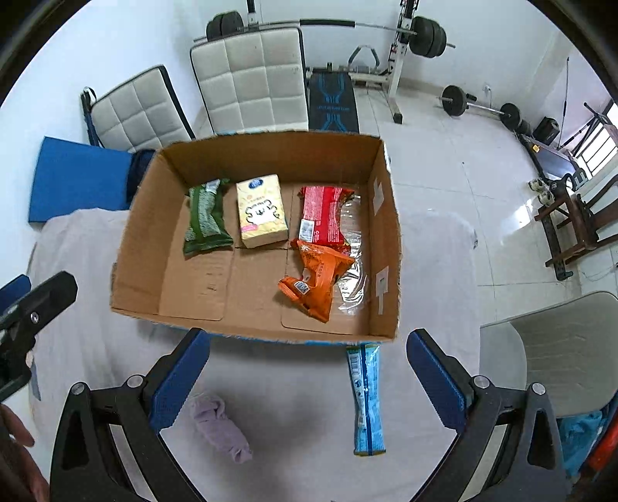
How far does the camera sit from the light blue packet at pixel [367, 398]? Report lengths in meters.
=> It's about 0.265 m away.
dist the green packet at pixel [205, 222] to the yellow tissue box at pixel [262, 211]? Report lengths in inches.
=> That's roughly 3.3 in.
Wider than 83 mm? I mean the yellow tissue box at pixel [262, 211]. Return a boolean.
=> false
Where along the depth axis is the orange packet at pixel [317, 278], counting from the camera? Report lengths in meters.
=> Somewhere near 0.272 m.
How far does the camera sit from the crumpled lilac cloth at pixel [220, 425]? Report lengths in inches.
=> 9.9 in, roughly.
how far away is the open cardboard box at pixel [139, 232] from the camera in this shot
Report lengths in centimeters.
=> It's about 27.0 cm away.
